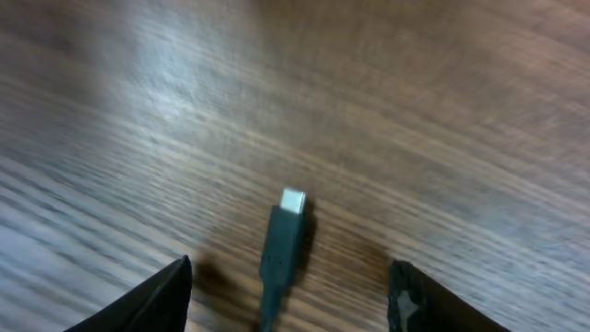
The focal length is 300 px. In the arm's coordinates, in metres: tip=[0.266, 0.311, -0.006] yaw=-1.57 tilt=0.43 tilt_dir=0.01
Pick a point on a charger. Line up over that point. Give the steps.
Charger: at (279, 248)
Spot straight below the gripper: (291, 275)
Offset right in the image ~ -0.003 m
Offset up in the image ~ 0.008 m
Image right, in the arm's axes = (cos(yaw), sin(yaw)) = (cos(-1.57), sin(-1.57)) = (0.001, -1.000)
Image up, in the arm's axes = (-sin(yaw), cos(yaw)) = (1.000, 0.001)
Move = offset right * image right + offset up * image up = -0.003 * (0.001, -1.000) + 0.008 * (1.000, 0.001) = (0.008, 0.003) m
Goal = tip + move = (0.266, 0.311) + (0.008, 0.003) = (0.274, 0.314) m
Length of the move = sqrt(0.008**2 + 0.003**2) = 0.009 m
Lined up before the move (within 0.02 m)? 0.009 < 0.02, so yes
